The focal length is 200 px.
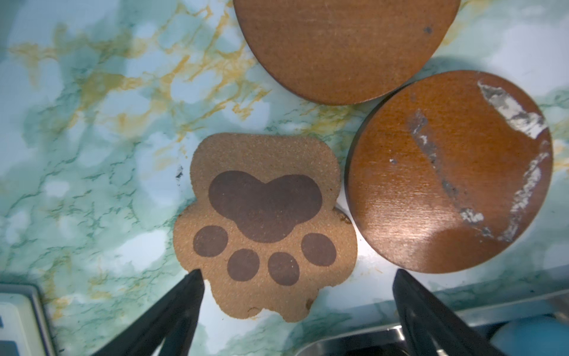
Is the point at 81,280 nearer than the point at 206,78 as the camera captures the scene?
No

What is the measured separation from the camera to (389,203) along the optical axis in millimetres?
114

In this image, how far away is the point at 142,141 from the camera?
0.406 feet

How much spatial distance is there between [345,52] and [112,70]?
0.134 meters

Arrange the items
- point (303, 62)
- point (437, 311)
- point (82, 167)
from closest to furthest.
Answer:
point (437, 311) < point (303, 62) < point (82, 167)

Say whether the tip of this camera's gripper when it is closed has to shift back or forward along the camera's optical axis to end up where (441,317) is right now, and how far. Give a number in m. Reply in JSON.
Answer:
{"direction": "back", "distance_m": 0.029}

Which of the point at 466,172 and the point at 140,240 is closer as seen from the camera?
the point at 466,172

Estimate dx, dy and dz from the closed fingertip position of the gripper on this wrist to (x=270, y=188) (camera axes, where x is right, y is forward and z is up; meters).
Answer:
(-0.015, 0.026, 0.038)

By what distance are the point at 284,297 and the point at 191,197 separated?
8.8 centimetres

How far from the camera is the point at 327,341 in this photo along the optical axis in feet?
0.443

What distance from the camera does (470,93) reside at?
10.1cm

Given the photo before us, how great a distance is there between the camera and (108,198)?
0.133 m

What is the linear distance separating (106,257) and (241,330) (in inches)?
4.31

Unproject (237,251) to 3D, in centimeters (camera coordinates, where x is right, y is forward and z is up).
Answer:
(-3.8, 12.9, -5.2)

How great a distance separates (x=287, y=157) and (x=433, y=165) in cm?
8.0

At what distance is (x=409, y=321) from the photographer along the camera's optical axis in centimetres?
8.2

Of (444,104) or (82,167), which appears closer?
(444,104)

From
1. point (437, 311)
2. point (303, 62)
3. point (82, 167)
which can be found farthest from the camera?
point (82, 167)

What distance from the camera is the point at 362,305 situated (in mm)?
142

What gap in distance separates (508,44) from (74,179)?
270 mm

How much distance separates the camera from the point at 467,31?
106 millimetres

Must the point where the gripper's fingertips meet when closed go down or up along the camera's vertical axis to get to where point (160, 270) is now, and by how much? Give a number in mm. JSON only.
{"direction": "down", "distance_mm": 19}

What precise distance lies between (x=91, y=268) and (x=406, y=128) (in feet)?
0.747

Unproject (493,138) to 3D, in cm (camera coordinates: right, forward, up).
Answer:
(10.4, 10.5, 1.3)

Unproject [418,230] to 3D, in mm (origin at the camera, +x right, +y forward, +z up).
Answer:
(71, 117, -36)

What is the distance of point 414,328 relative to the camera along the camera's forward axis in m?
0.080

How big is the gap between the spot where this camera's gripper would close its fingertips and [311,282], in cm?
4.5
